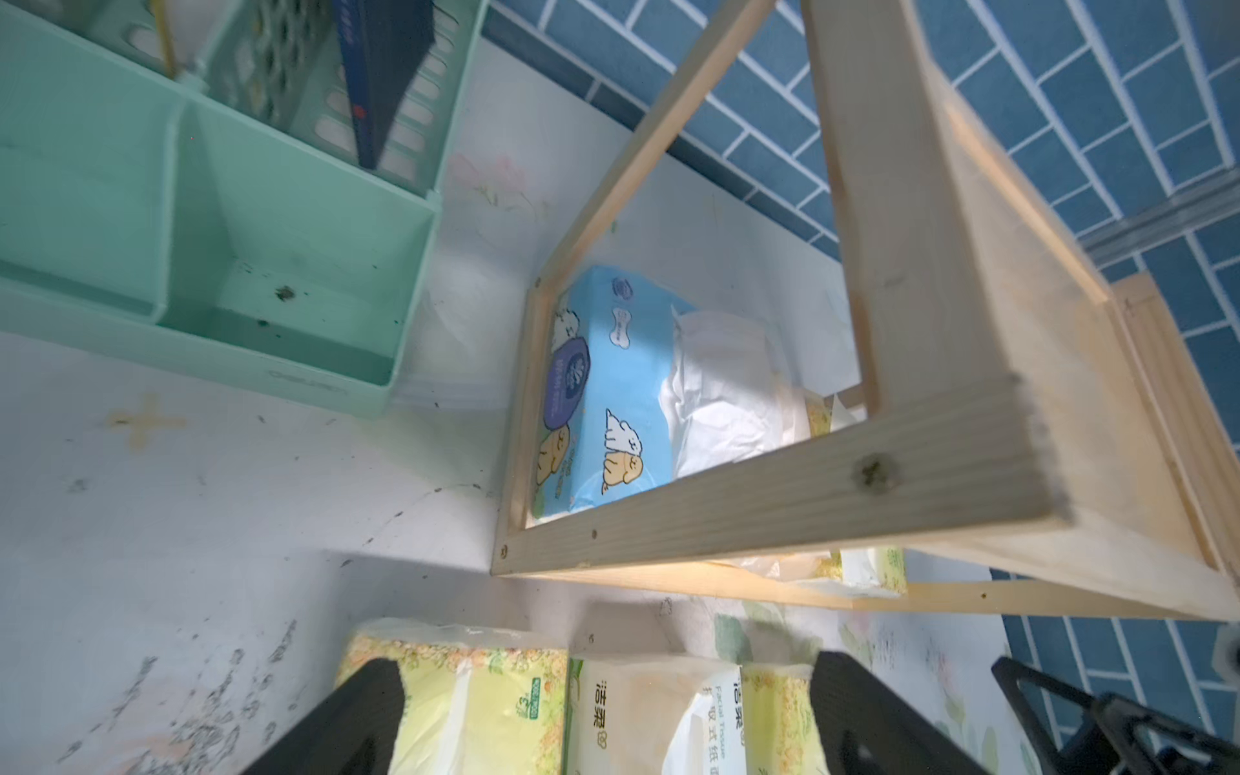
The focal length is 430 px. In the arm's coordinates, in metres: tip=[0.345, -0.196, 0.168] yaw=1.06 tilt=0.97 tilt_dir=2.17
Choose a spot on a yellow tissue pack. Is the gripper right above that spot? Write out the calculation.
Yellow tissue pack: at (484, 682)
Going straight down, the gripper lands at: (457, 627)
Error right in the image ~ 0.013 m
Error up in the image ~ -0.020 m
Image right, in the arm's axes = (cos(yaw), sin(yaw)) = (cos(1.06), sin(1.06)) = (0.489, 0.872)
Image up, in the arm's axes = (-sin(yaw), cos(yaw)) = (-0.872, 0.489)
Move = error right * image right + error up * image up = 0.013 * (0.489, 0.872) + (-0.020) * (-0.872, 0.489) = (0.024, 0.002) m
Target = tip + move = (0.345, -0.196) + (0.024, 0.002) = (0.369, -0.194) m
Length of the move = sqrt(0.024**2 + 0.002**2) = 0.024 m
Lined up (within 0.02 m)? 0.024 >= 0.02, so no
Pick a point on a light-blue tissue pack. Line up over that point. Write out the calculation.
Light-blue tissue pack: at (604, 440)
Going straight down, the gripper lands at: (457, 627)
Error right in the image ~ 0.050 m
Error up in the image ~ 0.077 m
Image right, in the arm's axes = (cos(yaw), sin(yaw)) = (cos(1.06), sin(1.06)) = (0.489, 0.872)
Image up, in the arm's axes = (-sin(yaw), cos(yaw)) = (-0.872, 0.489)
Move = error right * image right + error up * image up = 0.050 * (0.489, 0.872) + 0.077 * (-0.872, 0.489) = (-0.043, 0.081) m
Target = tip + move = (0.345, -0.196) + (-0.043, 0.081) = (0.302, -0.115) m
Length of the move = sqrt((-0.043)**2 + 0.081**2) = 0.092 m
Lined up to begin with (within 0.02 m)? 0.092 >= 0.02, so no
